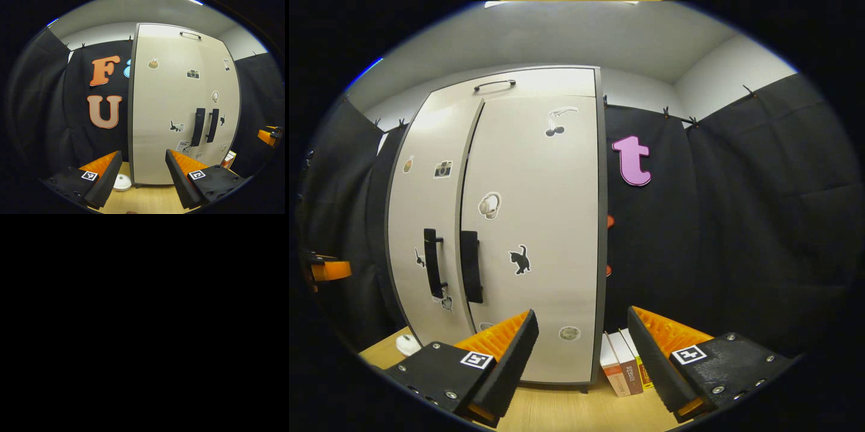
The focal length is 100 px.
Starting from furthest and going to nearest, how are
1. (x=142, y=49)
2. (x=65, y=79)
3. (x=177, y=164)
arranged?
(x=65, y=79) → (x=142, y=49) → (x=177, y=164)

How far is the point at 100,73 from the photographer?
749 millimetres

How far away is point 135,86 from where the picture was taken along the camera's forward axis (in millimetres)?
300

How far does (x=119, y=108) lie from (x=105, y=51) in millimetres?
691

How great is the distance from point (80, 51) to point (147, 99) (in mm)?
1086

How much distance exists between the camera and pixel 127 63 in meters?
0.767

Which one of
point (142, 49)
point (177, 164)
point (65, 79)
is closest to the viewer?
point (177, 164)

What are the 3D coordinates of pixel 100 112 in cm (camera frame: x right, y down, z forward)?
(-35.8, 5.8, 75.2)

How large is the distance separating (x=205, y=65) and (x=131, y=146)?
0.469 meters

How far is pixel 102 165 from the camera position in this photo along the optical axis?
0.087m

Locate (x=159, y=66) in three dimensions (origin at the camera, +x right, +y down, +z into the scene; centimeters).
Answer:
(5.7, -15.8, 29.5)

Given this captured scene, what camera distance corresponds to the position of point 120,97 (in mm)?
746

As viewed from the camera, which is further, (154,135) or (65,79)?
(65,79)

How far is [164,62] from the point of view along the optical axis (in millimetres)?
294

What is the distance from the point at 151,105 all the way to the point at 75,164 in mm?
1070

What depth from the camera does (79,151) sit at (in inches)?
28.13

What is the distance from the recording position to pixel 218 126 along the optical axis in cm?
30.5

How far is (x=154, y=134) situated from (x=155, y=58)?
298 millimetres

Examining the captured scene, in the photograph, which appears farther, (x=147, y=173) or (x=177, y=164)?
(x=147, y=173)

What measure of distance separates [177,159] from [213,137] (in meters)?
0.282

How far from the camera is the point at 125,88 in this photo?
75.1 centimetres

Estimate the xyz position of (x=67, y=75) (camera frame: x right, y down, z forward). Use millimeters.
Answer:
(-734, -355, 664)
